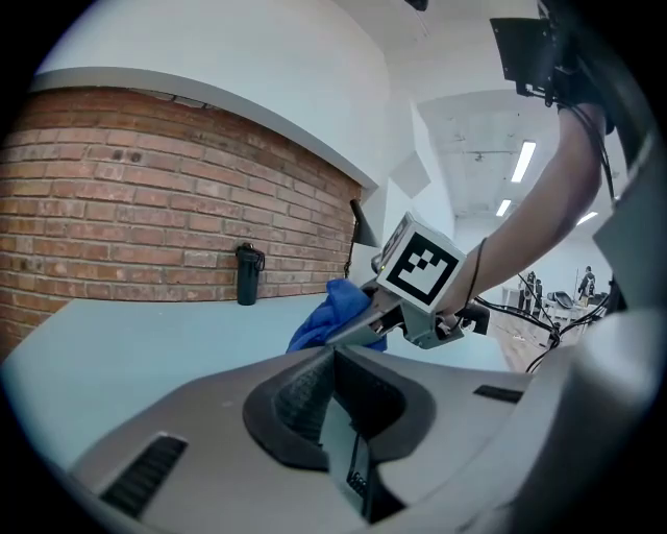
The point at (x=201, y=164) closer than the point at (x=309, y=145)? yes
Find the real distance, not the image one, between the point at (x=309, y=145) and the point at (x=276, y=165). About 16.0 cm apart.
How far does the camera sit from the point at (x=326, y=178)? Looks like 75.6 cm.
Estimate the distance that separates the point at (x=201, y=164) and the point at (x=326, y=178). I get 56.6 cm.
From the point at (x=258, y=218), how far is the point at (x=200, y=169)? ~27.1 cm
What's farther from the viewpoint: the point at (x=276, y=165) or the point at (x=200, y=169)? The point at (x=276, y=165) is deeper.
